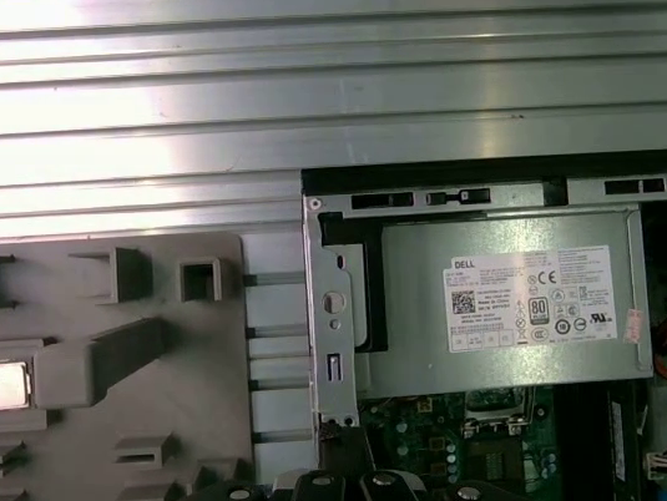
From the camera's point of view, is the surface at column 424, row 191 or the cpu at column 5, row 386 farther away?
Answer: cpu at column 5, row 386
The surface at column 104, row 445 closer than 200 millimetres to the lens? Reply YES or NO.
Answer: NO
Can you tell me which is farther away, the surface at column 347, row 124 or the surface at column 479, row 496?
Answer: surface at column 347, row 124
